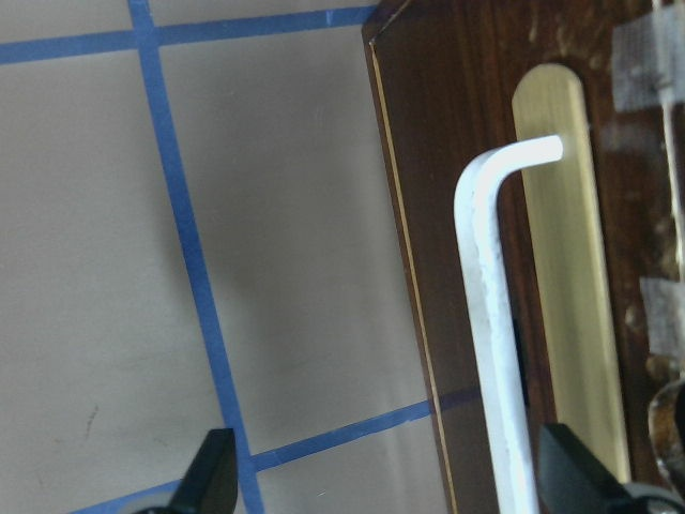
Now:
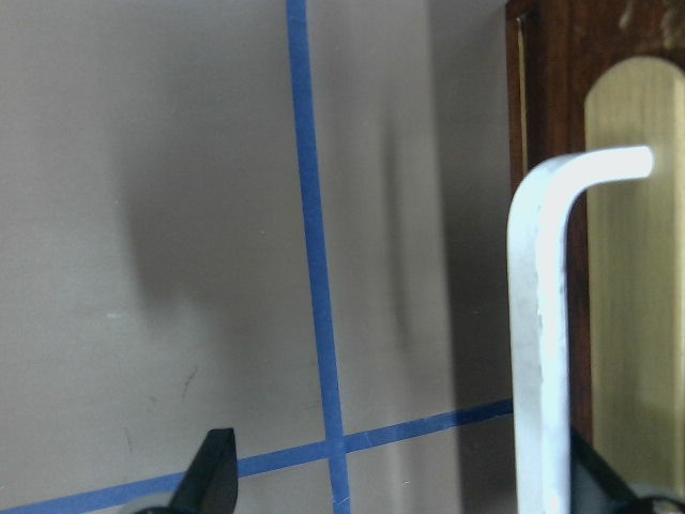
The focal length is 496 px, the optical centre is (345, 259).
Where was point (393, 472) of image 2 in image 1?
[307, 486]
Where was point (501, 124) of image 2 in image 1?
[372, 143]
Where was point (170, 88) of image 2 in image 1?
[36, 154]
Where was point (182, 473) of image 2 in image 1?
[95, 507]
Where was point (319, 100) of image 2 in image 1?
[183, 145]
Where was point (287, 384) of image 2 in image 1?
[188, 414]
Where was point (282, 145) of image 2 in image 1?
[152, 191]
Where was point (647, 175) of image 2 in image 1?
moved
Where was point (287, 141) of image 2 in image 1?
[157, 188]
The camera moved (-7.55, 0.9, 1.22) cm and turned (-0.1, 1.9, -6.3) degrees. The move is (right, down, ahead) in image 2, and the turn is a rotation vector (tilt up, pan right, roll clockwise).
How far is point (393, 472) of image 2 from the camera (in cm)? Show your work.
Match in image 1: (307, 486)
Lens distortion: small
Without the rotation = (307, 486) rotated by (0.1, -1.9, 6.3) degrees = (266, 479)
Shift in x = 266 - 393 = -127 px
Pixels from centre = 266 - 345 = -79 px
Depth = (focal length * move right - pixels from centre * move ahead) / shift = (496 * (-7.55) - (-79) * 1.22) / (-127) = (-3744.8 - (-96.38)) / (-127) = -3648.42 / (-127) = 28.7 cm
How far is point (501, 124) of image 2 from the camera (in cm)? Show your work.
Match in image 1: (372, 143)
Lens distortion: small
Without the rotation = (372, 143) rotated by (0.1, -1.9, 6.3) degrees = (368, 145)
Shift in x = 368 - 501 = -133 px
Pixels from centre = 368 - 345 = 23 px
Depth = (focal length * move right - pixels from centre * move ahead) / shift = (496 * (-7.55) - 23 * 1.22) / (-133) = (-3744.8 - 28.06) / (-133) = -3772.86 / (-133) = 28.4 cm
